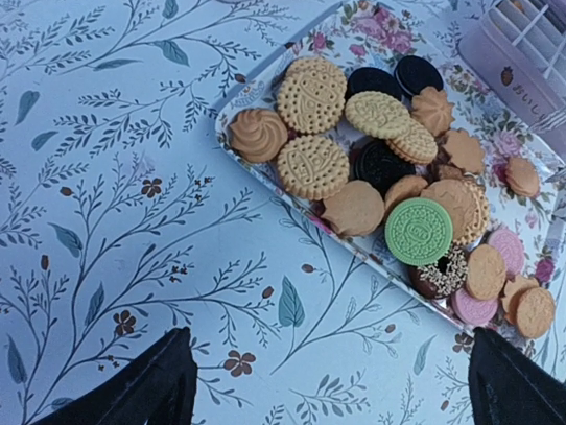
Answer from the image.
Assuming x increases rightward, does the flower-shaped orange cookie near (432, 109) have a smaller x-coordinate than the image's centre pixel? No
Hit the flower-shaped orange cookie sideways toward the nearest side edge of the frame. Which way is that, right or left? Right
